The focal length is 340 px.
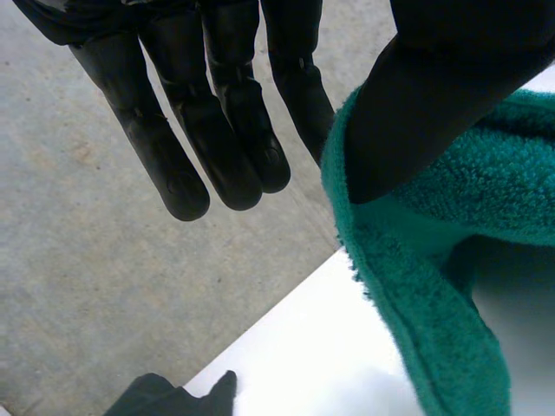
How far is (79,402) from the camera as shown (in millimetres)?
540

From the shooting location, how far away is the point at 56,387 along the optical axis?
0.533m

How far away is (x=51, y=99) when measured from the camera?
1.780 ft

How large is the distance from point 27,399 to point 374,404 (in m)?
0.546

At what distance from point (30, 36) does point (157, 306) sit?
48.0cm

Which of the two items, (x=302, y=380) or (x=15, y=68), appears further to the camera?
(x=15, y=68)

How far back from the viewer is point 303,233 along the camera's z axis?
0.641 metres

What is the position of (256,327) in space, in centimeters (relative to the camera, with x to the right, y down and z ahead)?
(-3.8, 20.3, 59.2)

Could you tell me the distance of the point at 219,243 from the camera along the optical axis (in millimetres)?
602

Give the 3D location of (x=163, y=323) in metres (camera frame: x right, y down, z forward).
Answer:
(-0.194, 0.191, 0.574)

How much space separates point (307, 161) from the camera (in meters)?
0.647

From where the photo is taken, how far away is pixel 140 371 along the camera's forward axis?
1.848 ft

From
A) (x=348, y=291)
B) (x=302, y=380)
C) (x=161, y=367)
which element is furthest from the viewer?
(x=161, y=367)

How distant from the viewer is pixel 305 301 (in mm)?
542

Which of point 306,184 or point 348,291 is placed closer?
point 348,291

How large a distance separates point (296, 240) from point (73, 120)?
42.8 cm

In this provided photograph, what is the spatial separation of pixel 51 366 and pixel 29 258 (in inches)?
6.83

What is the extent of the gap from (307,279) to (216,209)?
20.9 centimetres

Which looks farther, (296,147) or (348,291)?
(296,147)

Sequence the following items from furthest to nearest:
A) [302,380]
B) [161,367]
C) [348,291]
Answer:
1. [161,367]
2. [348,291]
3. [302,380]

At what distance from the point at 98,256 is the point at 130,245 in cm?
5.2

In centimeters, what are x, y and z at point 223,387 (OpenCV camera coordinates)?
(-7.3, 23.4, 44.6)

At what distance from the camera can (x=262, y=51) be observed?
63.1 cm
